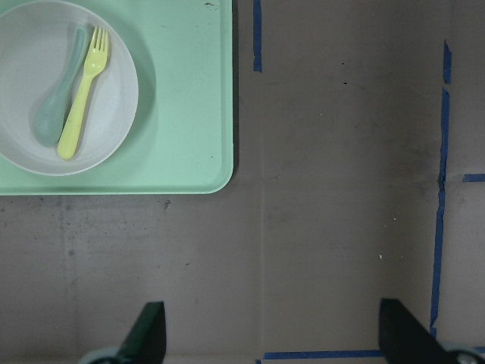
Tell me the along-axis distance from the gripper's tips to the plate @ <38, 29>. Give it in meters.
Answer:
About 0.274 meters.
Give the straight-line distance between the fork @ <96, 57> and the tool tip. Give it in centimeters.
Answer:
Around 37.6 centimeters to the fork @ <96, 57>.
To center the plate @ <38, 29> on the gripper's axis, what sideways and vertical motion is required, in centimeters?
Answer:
It's 25.7 centimeters left and 21.4 centimeters up in the gripper's frame.
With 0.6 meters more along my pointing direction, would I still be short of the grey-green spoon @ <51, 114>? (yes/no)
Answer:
no
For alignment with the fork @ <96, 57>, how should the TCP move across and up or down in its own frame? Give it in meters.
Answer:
The in-plane displacement from the gripper axis to the fork @ <96, 57> amounts to 0.187 meters left and 0.181 meters up.
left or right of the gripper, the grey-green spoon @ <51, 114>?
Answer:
Easy: left.
